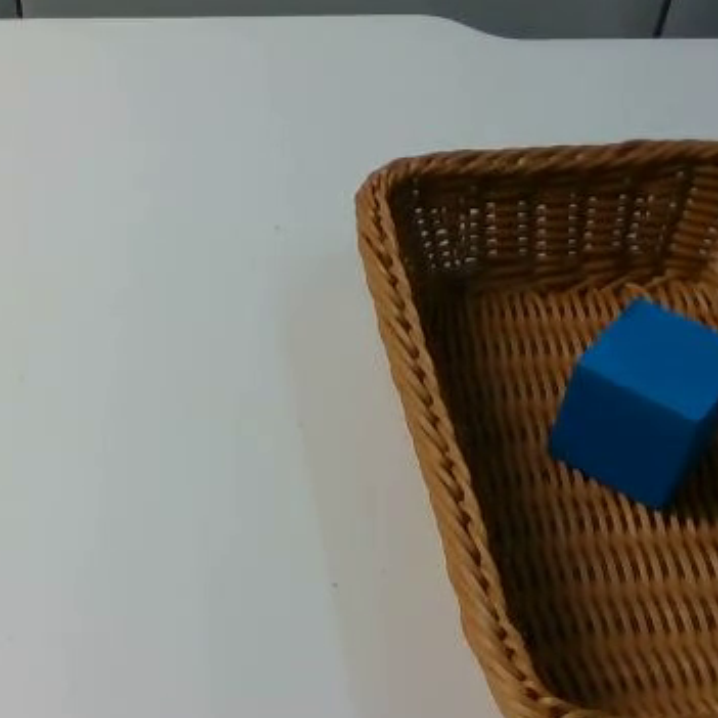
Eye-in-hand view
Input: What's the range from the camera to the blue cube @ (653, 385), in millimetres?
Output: It's about 468 millimetres away.
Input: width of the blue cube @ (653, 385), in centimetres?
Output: Close to 5 centimetres.
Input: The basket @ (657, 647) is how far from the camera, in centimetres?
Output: Close to 46 centimetres.
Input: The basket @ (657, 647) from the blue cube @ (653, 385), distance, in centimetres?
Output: Roughly 10 centimetres in a straight line.
